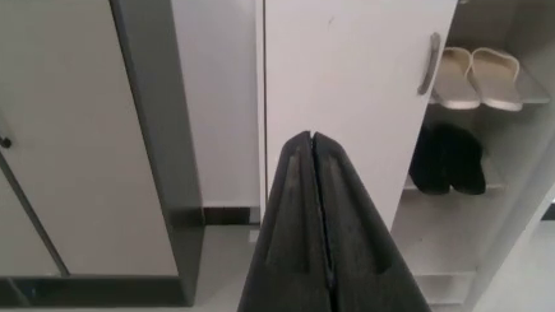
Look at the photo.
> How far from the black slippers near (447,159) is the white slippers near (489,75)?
About 18.6 centimetres.
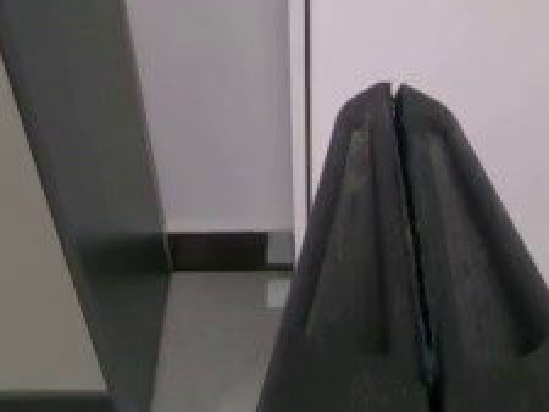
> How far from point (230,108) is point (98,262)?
About 23.8 centimetres.
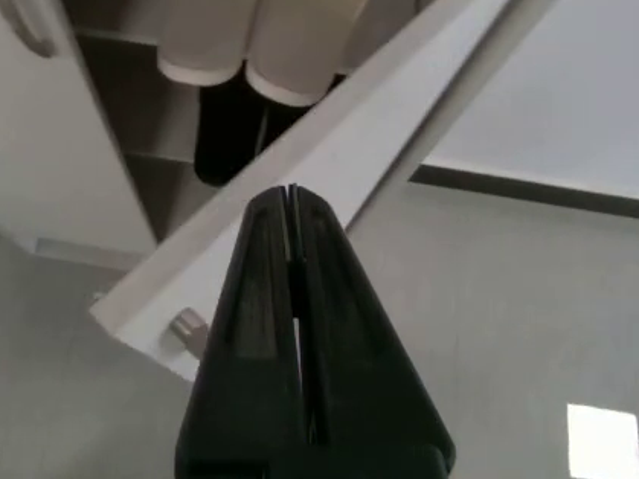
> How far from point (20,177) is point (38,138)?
About 15.2 centimetres.
